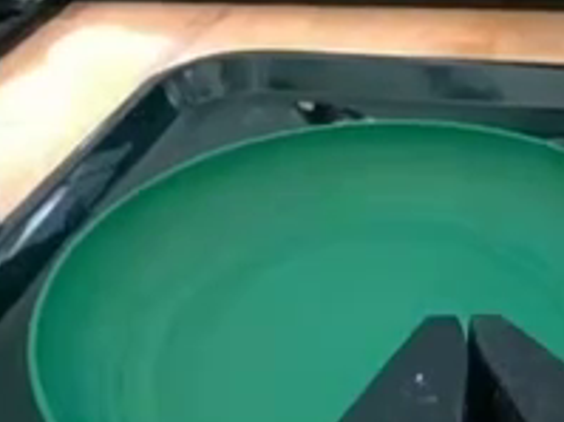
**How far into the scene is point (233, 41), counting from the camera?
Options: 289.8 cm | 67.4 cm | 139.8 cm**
67.4 cm

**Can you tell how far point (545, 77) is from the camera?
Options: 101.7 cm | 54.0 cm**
54.0 cm

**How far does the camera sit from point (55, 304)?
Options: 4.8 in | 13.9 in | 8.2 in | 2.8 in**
13.9 in

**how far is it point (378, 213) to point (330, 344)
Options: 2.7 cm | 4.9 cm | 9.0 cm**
9.0 cm

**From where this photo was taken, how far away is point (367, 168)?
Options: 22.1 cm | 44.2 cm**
44.2 cm

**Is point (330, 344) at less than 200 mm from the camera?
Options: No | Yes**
No

